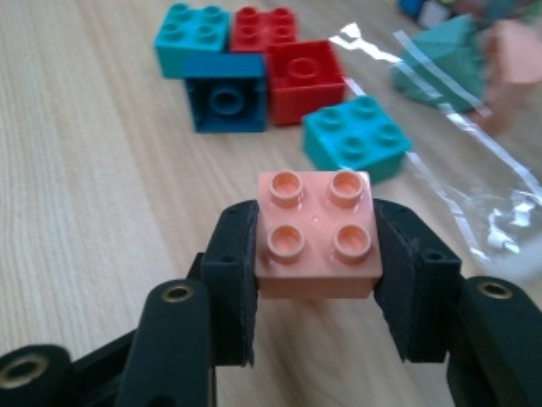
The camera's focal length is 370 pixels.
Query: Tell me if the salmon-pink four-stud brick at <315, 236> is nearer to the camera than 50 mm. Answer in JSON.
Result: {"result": false}
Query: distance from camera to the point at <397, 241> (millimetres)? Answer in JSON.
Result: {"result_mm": 80}
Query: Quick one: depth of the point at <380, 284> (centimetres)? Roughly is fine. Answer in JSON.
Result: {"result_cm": 9}
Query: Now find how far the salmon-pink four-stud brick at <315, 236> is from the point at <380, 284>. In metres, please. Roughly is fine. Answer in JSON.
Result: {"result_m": 0.02}
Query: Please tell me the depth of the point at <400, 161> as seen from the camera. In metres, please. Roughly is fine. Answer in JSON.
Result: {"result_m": 0.14}
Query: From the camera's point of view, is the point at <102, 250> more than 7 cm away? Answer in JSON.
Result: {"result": true}
